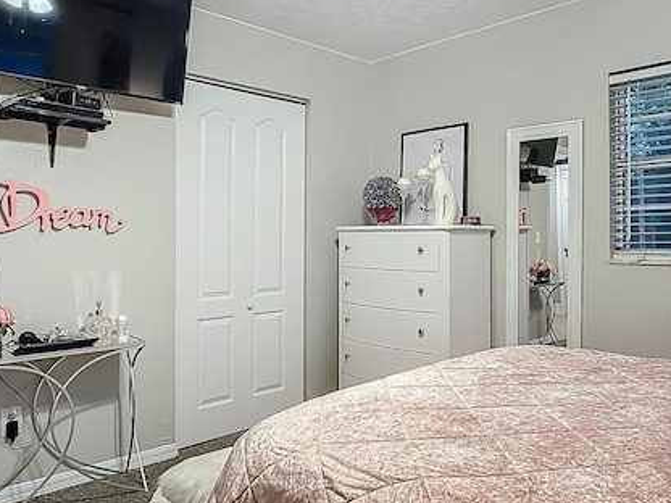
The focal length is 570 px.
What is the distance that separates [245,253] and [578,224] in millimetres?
2027

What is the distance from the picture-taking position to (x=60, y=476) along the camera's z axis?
2.94 meters

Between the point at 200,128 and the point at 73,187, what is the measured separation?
835 millimetres

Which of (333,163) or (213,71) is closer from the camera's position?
(213,71)

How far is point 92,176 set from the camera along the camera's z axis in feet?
9.96

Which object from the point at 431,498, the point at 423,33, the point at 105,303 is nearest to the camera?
the point at 431,498

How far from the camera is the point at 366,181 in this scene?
4.34m

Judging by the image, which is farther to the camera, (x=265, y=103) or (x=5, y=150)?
(x=265, y=103)

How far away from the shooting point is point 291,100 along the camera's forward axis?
3.93 m

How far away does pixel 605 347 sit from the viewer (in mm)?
2986

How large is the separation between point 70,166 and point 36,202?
24 centimetres

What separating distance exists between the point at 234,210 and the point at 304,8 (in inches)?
50.7

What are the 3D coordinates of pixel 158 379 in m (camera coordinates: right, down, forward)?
(-0.98, 0.72, 3.33)

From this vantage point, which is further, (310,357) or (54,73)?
(310,357)

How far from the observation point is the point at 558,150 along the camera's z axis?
3.18m

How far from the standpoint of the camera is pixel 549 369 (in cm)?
196

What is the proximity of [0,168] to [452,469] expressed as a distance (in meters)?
2.52

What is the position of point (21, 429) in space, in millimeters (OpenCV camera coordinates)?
(-1467, 834, 2845)

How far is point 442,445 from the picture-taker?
50.7 inches

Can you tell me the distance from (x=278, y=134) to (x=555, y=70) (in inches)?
70.9

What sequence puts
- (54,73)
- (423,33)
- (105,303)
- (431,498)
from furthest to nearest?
(423,33), (105,303), (54,73), (431,498)

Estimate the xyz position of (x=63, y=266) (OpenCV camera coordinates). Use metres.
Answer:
(-1.34, 0.07, 2.95)

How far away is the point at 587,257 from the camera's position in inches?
120
